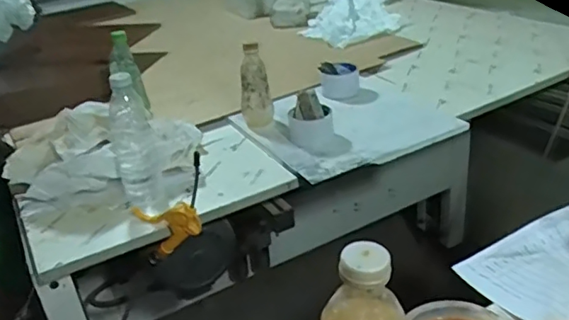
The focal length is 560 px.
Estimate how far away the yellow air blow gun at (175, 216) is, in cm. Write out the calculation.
Endpoints: (196, 150), (151, 264)
Physical span ≈ 18.6 cm
Span in the image = √((196 - 151)² + (264 - 150)²) = 123 px
Distance from the camera = focal length × physical span / span in the image = 560 × 18.6 / 123 = 84.7 cm
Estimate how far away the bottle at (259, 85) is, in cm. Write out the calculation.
Endpoints: (250, 42), (259, 128)
Physical span ≈ 17.1 cm
Span in the image = √((259 - 250)² + (128 - 42)²) = 86 px
Distance from the camera = focal length × physical span / span in the image = 560 × 17.1 / 86 = 111.3 cm
